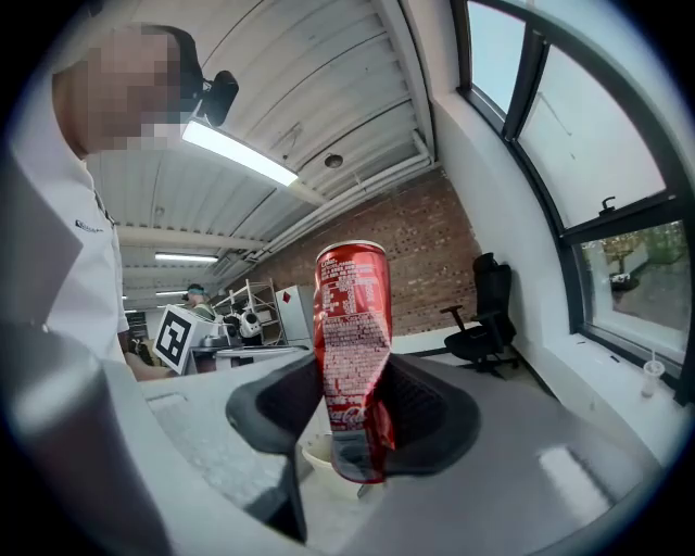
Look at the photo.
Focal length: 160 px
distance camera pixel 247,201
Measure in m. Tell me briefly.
Estimated at 2.04 m.
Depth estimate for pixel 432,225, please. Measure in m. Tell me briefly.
About 2.03 m from the camera.
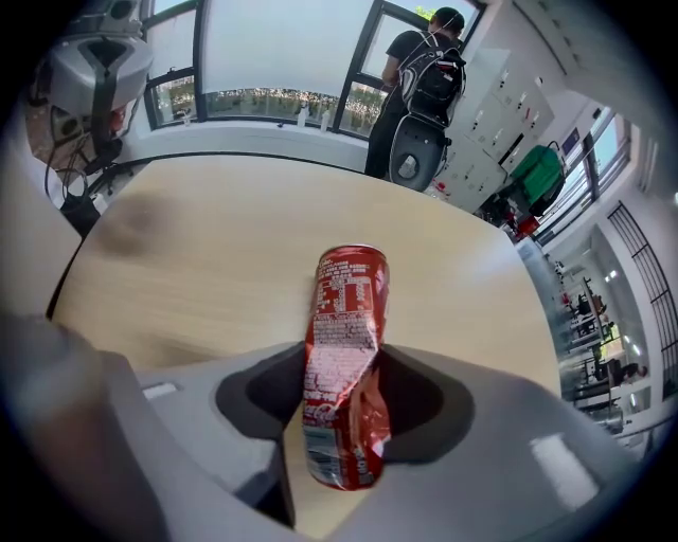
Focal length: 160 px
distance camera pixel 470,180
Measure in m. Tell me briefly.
Estimated at 1.18 m.
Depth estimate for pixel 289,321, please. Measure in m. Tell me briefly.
About 0.11 m from the camera.
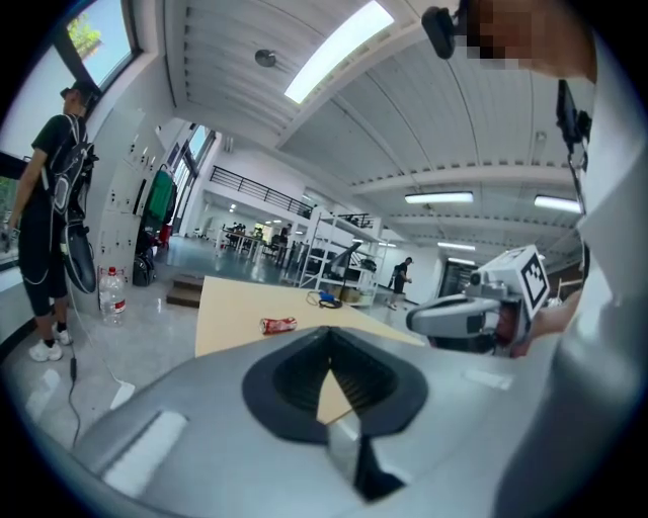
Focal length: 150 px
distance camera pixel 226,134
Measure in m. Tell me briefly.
Estimated at 1.67 m.
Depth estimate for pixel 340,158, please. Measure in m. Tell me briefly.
About 2.27 m from the camera.
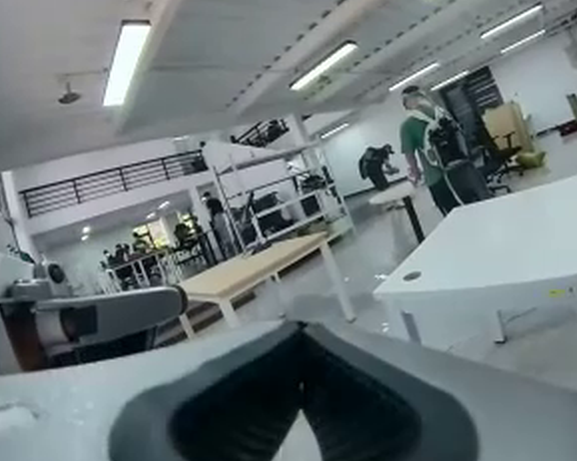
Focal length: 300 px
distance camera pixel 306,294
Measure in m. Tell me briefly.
Estimated at 3.38 m.
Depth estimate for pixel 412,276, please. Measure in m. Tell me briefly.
About 0.84 m from the camera.
